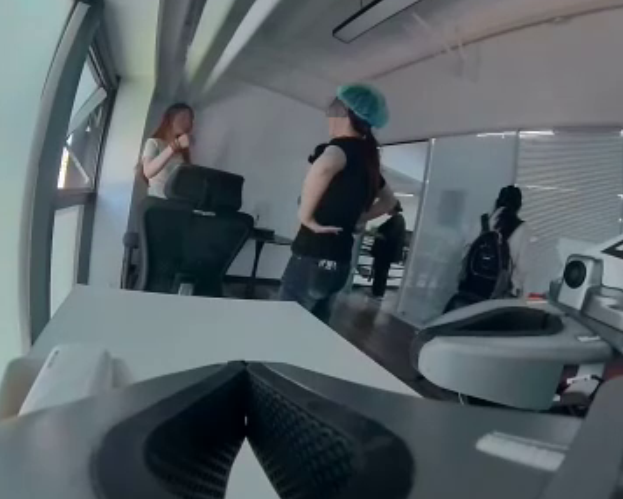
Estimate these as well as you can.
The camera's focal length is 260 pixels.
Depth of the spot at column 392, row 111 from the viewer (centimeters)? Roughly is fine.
Roughly 381 cm
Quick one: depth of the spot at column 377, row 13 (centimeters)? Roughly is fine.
Roughly 181 cm
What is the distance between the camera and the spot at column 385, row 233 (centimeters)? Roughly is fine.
Roughly 384 cm
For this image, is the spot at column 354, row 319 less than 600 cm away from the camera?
Yes
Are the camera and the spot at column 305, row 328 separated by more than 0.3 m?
Yes
